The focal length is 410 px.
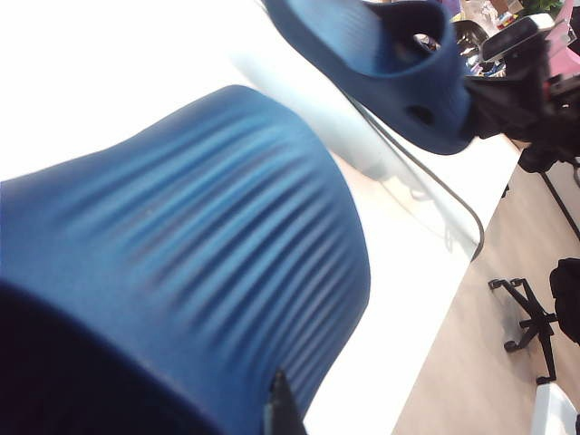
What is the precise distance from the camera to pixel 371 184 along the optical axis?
490 mm

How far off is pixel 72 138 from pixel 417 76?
288mm

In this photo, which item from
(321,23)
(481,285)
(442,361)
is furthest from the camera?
(481,285)

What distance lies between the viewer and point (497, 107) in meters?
0.425

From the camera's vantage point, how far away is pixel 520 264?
3.813 m

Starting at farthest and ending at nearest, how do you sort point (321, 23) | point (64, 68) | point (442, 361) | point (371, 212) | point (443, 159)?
point (442, 361), point (443, 159), point (371, 212), point (321, 23), point (64, 68)

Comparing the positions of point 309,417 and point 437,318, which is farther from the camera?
point 437,318

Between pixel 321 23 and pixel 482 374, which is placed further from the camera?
pixel 482 374

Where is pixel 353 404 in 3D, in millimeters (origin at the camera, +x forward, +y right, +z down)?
(324, 44, 146)

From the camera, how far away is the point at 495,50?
1.581ft

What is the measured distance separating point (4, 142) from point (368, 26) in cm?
33.3

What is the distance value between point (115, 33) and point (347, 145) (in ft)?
0.890

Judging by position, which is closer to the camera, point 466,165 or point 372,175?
point 372,175

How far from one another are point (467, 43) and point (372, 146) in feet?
2.098

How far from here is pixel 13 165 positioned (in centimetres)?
21.7

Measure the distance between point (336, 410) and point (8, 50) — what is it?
0.321 metres

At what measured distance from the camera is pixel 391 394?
36.1 centimetres

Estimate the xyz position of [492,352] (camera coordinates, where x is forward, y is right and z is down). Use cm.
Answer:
(271.2, 127.7, 88.1)

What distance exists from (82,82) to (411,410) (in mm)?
1979

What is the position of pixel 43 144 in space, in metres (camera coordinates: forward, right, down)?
(0.233, -0.143, -0.042)

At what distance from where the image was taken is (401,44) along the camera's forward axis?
427 millimetres

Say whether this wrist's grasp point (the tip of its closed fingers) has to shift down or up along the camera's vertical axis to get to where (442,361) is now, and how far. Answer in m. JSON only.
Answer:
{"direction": "down", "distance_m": 0.732}

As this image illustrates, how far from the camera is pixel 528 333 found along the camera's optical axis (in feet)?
10.640

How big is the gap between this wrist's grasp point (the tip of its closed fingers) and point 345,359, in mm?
261

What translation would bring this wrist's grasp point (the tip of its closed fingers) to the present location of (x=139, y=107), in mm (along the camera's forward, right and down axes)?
(197, -103, -116)

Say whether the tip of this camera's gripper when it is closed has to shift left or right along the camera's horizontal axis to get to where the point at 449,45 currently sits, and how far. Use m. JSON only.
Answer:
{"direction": "right", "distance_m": 0.147}

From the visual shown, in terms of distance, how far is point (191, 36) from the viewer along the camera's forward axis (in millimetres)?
364
